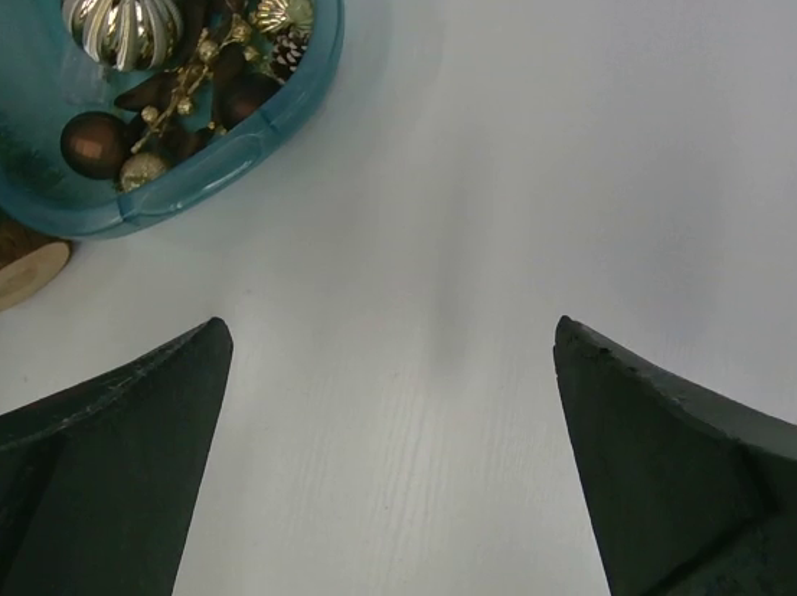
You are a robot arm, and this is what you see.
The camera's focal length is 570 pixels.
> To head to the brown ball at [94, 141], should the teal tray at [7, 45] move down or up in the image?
down
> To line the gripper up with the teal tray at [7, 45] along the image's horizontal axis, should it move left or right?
left
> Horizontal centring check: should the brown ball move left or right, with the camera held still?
right
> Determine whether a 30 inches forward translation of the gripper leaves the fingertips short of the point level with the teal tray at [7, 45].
no
